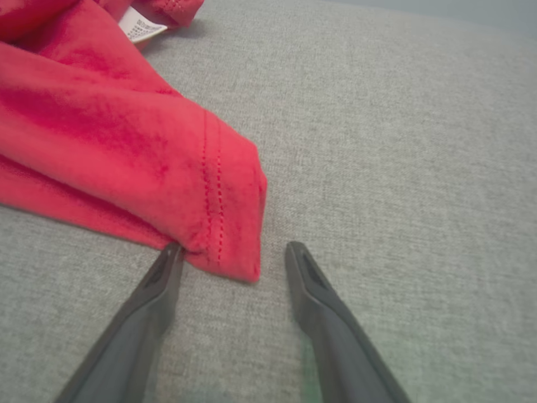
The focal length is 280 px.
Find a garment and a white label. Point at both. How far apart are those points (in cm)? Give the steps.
Garment: at (38, 123), depth ≈ 12.1 cm
White label: at (137, 27), depth ≈ 16.1 cm
Difference across the image ≈ 7.8 cm
Depth difference = 16.1 − 12.1 = 4.0 cm
Straight-line distance = √(difference across the image² + depth difference²) = √(7.8² + 4.0²) = 8.8 cm
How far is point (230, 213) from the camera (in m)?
0.096
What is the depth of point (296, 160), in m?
0.120
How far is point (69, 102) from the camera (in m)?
0.115
